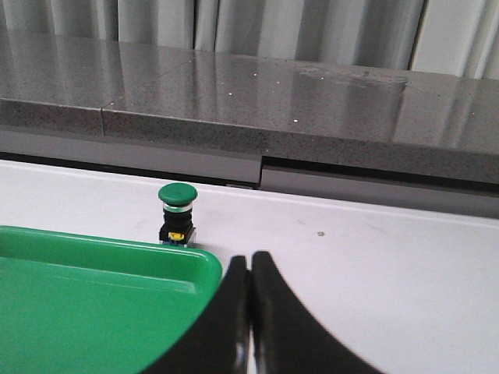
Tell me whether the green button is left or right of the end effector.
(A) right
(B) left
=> (B)
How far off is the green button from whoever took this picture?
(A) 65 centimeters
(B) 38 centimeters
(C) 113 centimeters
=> (B)
